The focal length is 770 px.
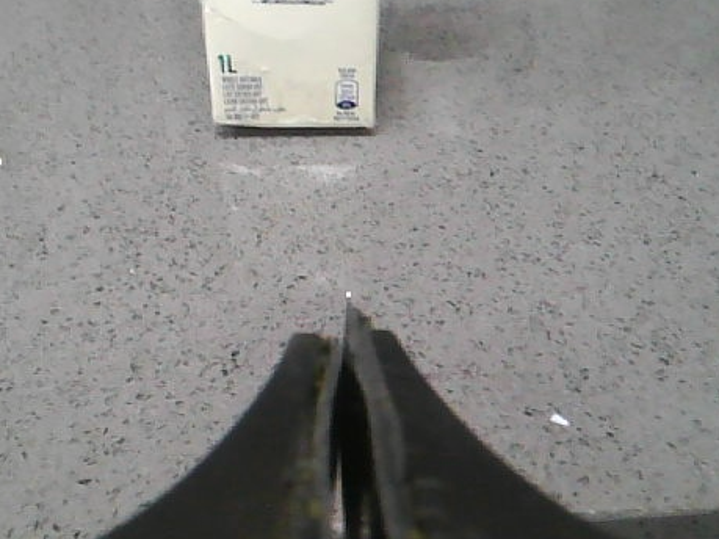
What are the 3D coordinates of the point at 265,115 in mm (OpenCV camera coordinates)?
(-43, -70, 342)

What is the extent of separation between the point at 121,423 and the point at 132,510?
0.030m

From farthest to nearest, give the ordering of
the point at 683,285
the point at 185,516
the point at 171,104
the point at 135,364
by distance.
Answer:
the point at 171,104, the point at 683,285, the point at 135,364, the point at 185,516

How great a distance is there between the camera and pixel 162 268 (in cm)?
28.6

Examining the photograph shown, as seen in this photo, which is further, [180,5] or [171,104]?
[180,5]

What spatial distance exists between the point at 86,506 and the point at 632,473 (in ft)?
0.497

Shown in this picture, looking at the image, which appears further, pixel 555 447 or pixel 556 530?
pixel 555 447

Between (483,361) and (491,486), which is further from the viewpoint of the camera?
(483,361)

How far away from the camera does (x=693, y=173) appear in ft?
1.090

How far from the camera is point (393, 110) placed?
371 mm

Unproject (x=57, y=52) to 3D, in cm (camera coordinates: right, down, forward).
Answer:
(-16.7, -12.0, 41.5)

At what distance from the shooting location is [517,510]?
0.237ft

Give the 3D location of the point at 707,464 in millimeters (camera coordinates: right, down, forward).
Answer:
(99, 55, 228)

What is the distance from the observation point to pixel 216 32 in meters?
0.316

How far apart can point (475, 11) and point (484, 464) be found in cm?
41.9

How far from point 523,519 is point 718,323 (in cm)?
22.4

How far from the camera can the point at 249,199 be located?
31.6cm

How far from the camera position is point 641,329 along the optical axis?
26.6 centimetres

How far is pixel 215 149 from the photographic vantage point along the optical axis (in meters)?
0.345

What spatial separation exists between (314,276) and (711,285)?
14.3 centimetres

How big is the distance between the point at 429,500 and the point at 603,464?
170 mm

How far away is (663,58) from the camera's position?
41.0 centimetres

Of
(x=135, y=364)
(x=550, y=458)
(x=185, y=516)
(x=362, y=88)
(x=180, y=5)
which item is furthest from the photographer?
(x=180, y=5)
